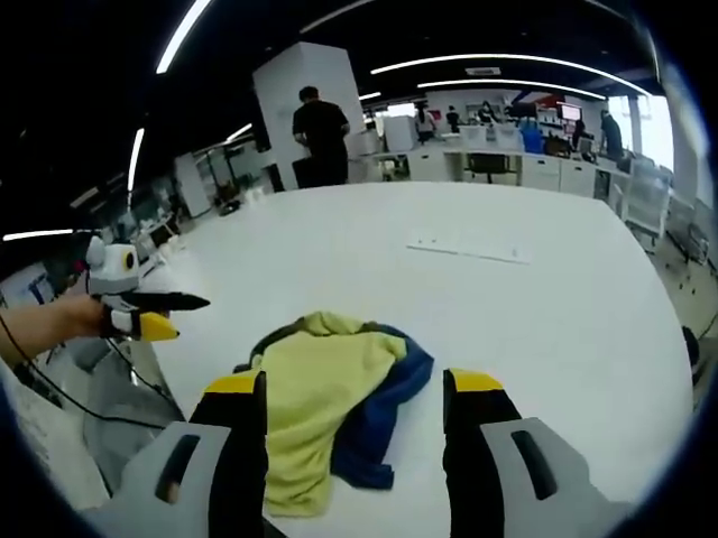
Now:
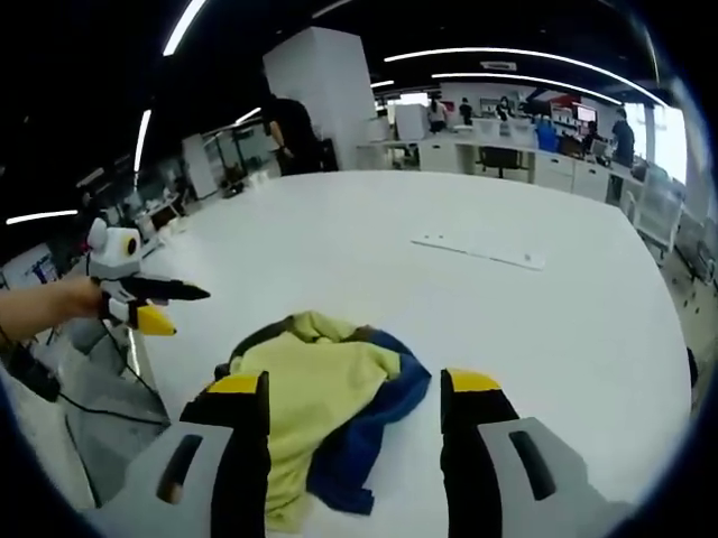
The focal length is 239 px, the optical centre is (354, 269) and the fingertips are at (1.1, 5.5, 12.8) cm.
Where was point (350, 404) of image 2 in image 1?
[366, 383]
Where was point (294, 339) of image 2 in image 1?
[308, 336]
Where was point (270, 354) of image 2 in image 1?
[288, 349]
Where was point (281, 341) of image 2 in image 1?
[296, 338]
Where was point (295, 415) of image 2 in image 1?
[314, 399]
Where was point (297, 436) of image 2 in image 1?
[318, 418]
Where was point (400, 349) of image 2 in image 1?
[404, 336]
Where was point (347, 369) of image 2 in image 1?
[360, 354]
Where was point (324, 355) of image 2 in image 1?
[338, 345]
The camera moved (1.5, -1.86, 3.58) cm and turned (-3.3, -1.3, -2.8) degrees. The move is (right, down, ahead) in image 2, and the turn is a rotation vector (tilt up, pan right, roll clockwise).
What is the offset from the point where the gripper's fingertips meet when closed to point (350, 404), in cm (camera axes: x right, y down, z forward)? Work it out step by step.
In image 1: (366, 383)
Lens distortion: too large to triangulate
Depth by eye ≈ 18.9 cm
Right of the camera ≈ -0.4 cm
Down from the camera ≈ 12.0 cm
Offset = (right, down, depth) − fingertips = (-0.4, 12.0, 18.9) − (1.1, 5.5, 12.8) = (-1.5, 6.5, 6.1) cm
If I closed now, would that point be between the fingertips? no
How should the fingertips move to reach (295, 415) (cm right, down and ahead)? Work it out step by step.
In image 1: (314, 399)
Lens distortion: too large to triangulate
Depth by eye ≈ 18.7 cm
Right of the camera ≈ -5.5 cm
Down from the camera ≈ 13.6 cm
Offset = (right, down, depth) − fingertips = (-5.5, 13.6, 18.7) − (1.1, 5.5, 12.8) = (-6.6, 8.1, 5.9) cm
If I closed now, would that point be between the fingertips? no
